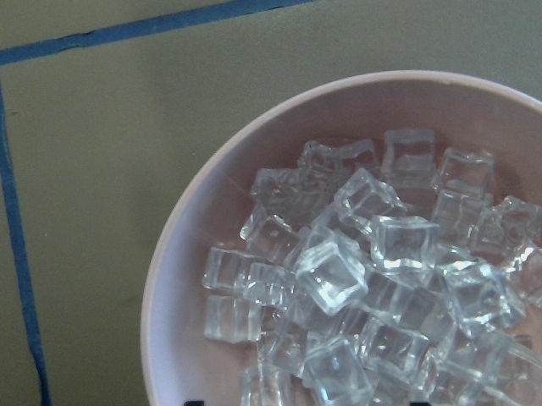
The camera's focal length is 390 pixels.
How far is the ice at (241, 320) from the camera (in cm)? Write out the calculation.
Physical span ≈ 2.8 cm
Edge pixels: (206, 317), (260, 322)
Apparent span = √((260 − 206)² + (322 − 317)²) = 54 px
Distance from the camera = focal length × physical span / apparent span = 390 × 2.8 / 54 = 20.2 cm
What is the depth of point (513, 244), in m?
0.187
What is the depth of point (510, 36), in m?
0.234
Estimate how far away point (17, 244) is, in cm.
26.1
